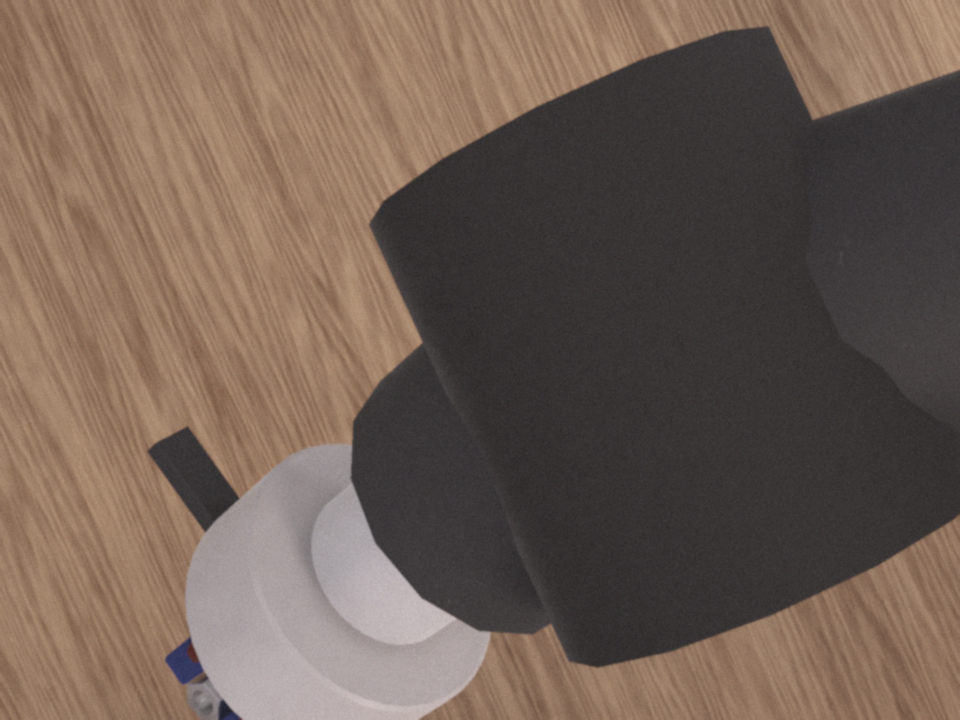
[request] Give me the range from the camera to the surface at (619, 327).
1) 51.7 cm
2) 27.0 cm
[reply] 2) 27.0 cm
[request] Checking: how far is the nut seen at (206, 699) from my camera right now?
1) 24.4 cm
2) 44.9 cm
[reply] 2) 44.9 cm
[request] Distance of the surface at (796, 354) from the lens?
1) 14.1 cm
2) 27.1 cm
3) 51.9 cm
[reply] 2) 27.1 cm
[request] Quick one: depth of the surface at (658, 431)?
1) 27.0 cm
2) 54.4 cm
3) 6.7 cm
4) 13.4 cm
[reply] 1) 27.0 cm
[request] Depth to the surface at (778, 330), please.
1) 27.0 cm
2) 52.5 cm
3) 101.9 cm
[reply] 1) 27.0 cm
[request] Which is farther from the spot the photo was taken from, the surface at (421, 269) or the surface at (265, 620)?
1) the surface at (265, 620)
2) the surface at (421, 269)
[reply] 1) the surface at (265, 620)
